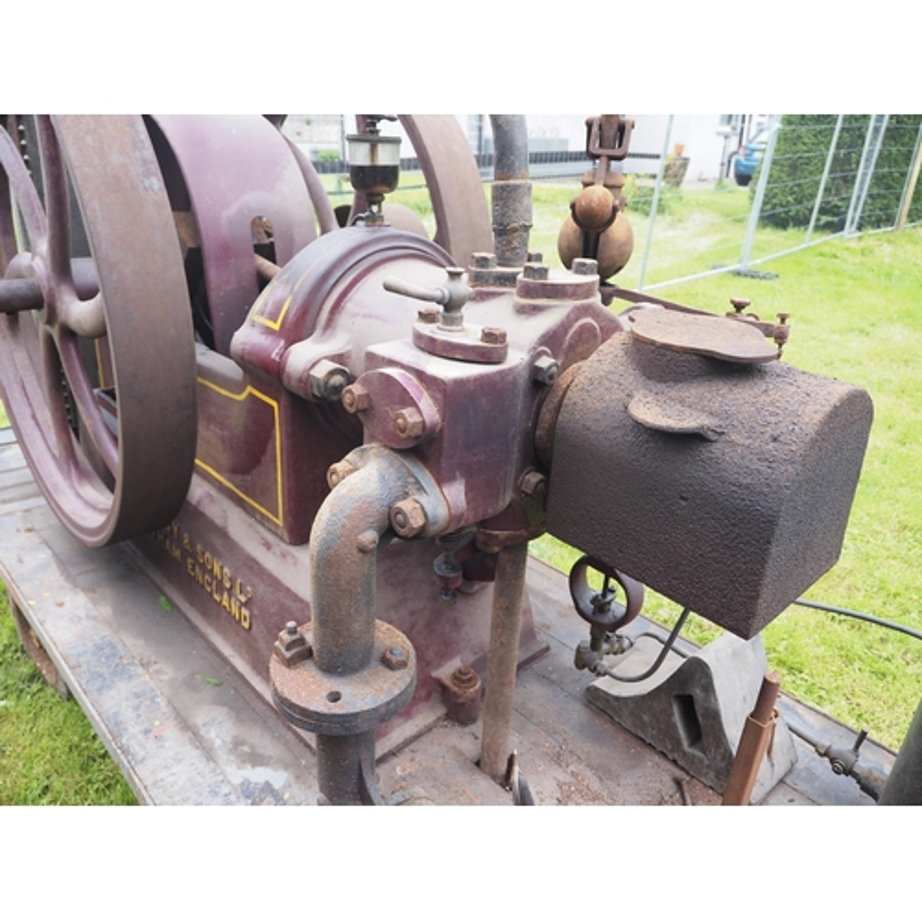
Query: Estimate how far from the lens the metal pipe located at (x=354, y=592) is. Use a full sentence.
Result: Looking through the camera, the metal pipe located at (x=354, y=592) is about 1.23 m away.
Query: Could you check if the spot at pixel (x=576, y=484) is closer to the camera than 3 m?
Result: yep
Query: Please verify whether the lens is less than 0.6 m from the rusty black fuel tank.
Result: nope
